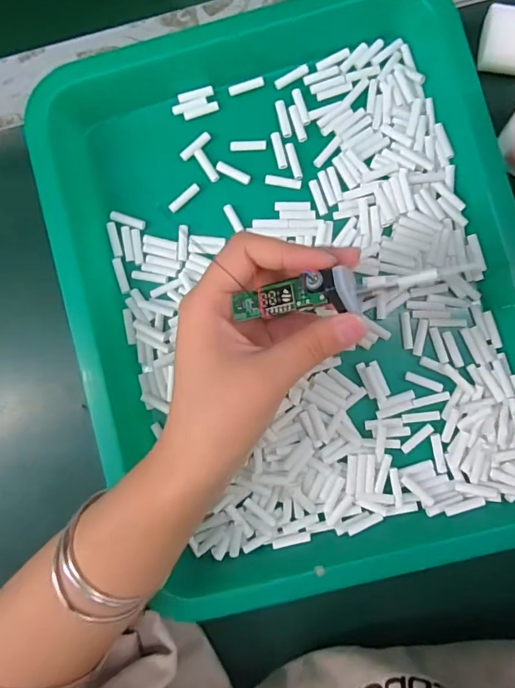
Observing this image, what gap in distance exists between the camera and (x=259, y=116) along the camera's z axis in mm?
292

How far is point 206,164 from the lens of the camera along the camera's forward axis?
294 millimetres

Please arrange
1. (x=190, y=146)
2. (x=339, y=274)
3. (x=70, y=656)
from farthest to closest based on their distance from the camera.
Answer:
(x=190, y=146), (x=70, y=656), (x=339, y=274)

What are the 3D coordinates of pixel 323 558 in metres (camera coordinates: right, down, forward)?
(0.039, 0.123, 0.278)

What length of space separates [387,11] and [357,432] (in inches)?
10.28

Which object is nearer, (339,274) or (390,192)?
(339,274)

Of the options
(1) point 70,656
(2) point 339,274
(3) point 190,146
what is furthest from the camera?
(3) point 190,146

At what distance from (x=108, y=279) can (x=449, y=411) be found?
0.733 ft

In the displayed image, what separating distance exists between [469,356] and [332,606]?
17.7 cm

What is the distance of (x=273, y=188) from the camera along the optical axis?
29.0cm

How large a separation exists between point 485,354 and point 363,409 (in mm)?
79

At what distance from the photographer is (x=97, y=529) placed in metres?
0.235

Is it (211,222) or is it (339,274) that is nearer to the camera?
(339,274)

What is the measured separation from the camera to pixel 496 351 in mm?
271

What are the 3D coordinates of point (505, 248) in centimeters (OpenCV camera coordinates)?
(13.9, -5.4, 25.1)

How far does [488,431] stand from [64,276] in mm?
263

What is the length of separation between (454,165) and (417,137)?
0.093 feet

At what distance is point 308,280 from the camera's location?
0.192 m

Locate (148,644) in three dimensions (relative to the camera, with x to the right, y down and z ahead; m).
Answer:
(-0.062, 0.173, 0.288)

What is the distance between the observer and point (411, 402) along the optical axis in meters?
0.279

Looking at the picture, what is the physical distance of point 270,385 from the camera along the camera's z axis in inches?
7.78

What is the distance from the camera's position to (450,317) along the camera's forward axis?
0.908 feet
